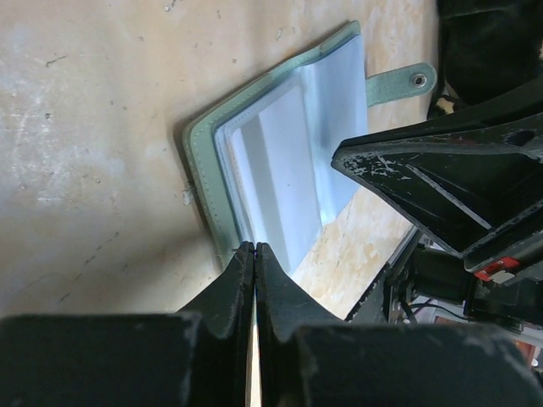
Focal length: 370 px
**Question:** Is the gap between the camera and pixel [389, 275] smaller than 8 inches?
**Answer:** no

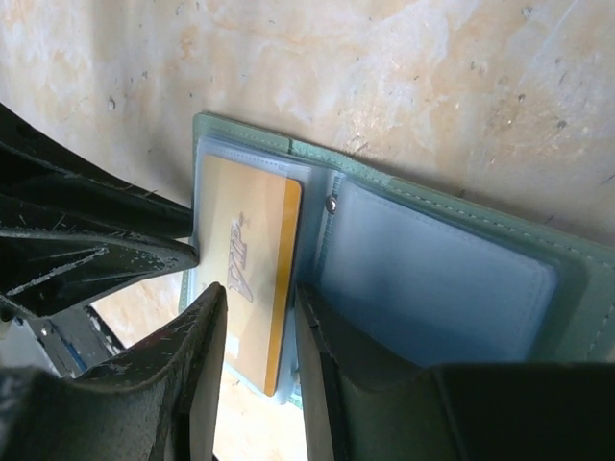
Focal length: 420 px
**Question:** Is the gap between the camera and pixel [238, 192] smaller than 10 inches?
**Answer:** yes

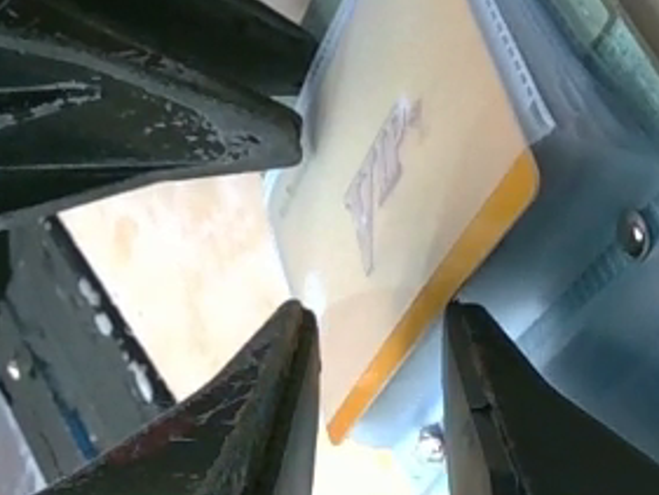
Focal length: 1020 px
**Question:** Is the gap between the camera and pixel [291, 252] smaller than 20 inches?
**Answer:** yes

